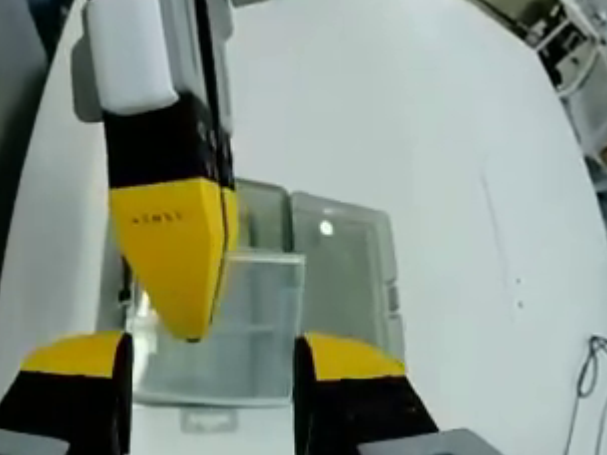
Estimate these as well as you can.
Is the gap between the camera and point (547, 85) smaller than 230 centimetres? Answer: Yes
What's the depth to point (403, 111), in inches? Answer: 21.2
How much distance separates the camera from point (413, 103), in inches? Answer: 22.1
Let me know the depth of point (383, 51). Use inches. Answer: 22.5
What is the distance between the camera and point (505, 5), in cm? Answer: 341.3
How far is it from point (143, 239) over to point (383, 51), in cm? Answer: 55.5
